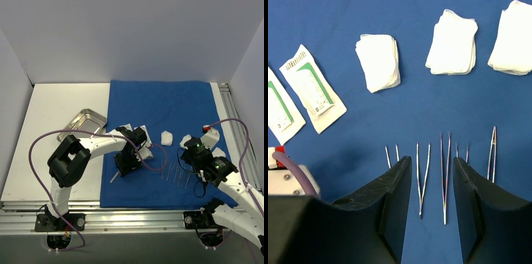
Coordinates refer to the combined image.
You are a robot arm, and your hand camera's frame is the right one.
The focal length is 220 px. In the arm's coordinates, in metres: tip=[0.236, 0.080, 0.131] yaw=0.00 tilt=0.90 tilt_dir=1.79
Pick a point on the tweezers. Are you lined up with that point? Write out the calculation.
Tweezers: at (444, 211)
Spot straight below the gripper: (457, 146)
Error right in the picture ≈ -0.014 m
Error up in the picture ≈ -0.082 m
Picture right, in the arm's axes = (cos(yaw), sin(yaw)) = (cos(0.00), sin(0.00)) = (1.000, 0.000)
Picture up, in the arm's axes = (-sin(yaw), cos(yaw)) = (0.000, 1.000)
Move = error right · picture right + error up · picture up = -0.014 · (1.000, 0.000) + (-0.082) · (0.000, 1.000) = (-0.014, -0.082) m
New position = tip + move = (0.236, 0.080) + (-0.014, -0.082) = (0.222, -0.002) m
Length of the move = √((-0.014)² + (-0.082)²) = 0.083 m
Lined up (within 0.02 m)? 0.083 ≥ 0.02, so no
